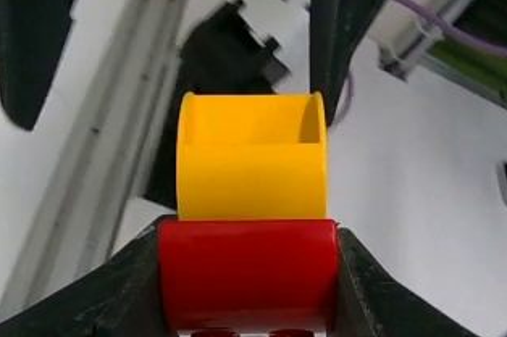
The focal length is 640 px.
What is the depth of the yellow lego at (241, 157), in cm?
13.7
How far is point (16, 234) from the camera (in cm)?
48.6
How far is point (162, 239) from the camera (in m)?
0.124
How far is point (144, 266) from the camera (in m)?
0.112
